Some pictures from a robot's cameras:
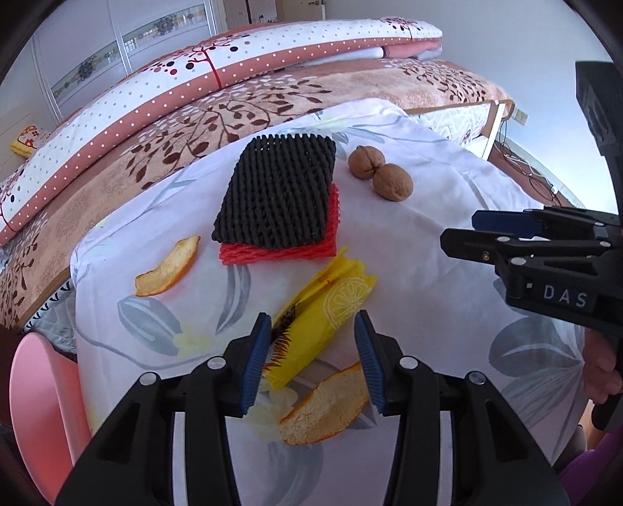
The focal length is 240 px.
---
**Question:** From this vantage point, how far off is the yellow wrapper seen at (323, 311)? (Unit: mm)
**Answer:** 128

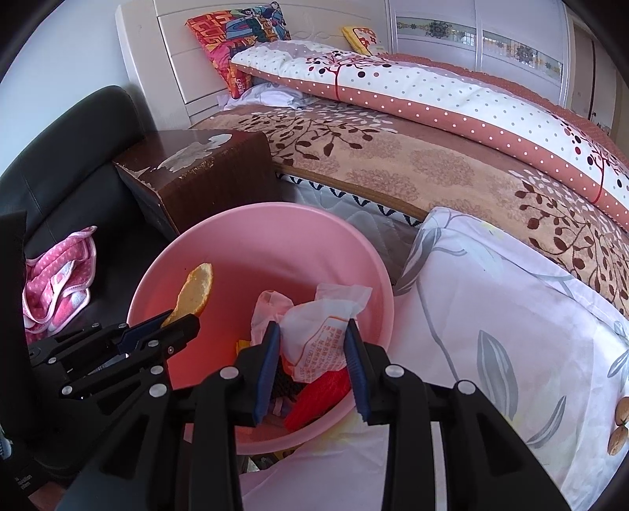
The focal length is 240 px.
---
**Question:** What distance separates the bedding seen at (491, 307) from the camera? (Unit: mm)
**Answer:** 172

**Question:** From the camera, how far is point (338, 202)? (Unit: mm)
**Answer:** 366

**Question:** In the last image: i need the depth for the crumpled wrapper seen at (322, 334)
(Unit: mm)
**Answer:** 119

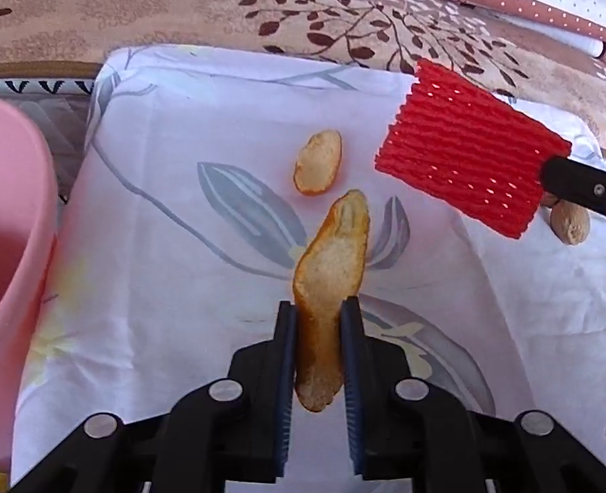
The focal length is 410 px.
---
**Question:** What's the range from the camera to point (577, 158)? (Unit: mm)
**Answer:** 361

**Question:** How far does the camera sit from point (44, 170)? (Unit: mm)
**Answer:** 166

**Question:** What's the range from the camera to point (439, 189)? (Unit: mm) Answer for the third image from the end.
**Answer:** 203

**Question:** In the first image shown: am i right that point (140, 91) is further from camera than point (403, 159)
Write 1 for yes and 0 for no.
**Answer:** 1

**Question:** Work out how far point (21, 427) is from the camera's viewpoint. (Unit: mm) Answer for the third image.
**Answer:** 124

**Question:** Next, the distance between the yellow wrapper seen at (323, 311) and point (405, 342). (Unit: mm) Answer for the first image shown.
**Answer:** 56

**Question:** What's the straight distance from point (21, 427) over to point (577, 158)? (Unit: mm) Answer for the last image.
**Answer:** 498

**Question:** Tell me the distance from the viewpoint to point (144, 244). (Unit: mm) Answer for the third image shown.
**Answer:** 198

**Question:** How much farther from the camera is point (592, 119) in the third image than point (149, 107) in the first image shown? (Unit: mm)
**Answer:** 122

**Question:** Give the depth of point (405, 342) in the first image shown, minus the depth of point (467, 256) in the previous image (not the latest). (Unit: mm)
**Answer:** -72

